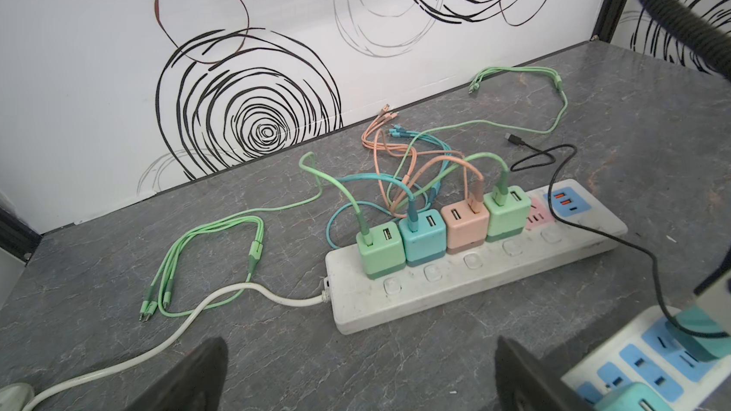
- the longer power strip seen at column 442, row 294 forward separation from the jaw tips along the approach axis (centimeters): 14.1
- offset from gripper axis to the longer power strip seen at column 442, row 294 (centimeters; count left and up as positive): -8.1, -12.4
